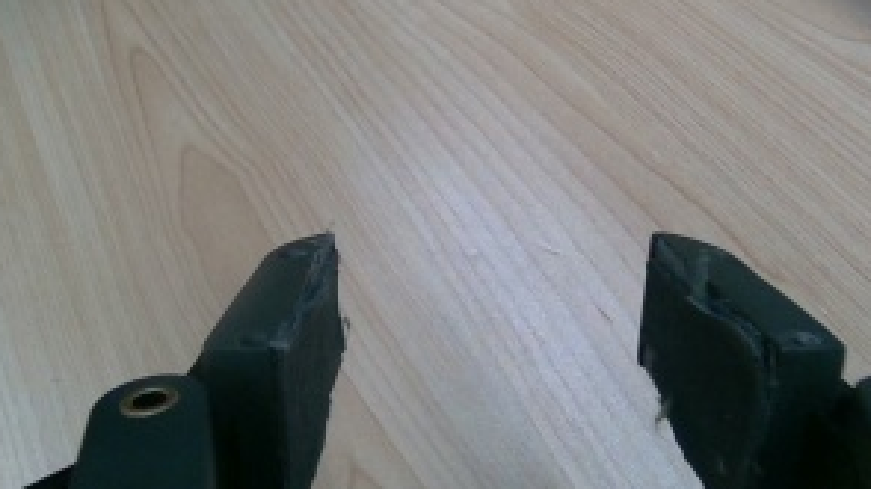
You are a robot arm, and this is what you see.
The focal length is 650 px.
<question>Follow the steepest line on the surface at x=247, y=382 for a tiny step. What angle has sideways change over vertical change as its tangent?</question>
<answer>51 deg</answer>
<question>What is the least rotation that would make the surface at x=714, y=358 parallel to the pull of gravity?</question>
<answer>10 deg</answer>
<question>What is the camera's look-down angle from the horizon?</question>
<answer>60 deg</answer>
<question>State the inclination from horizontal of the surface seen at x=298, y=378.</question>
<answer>87 deg</answer>
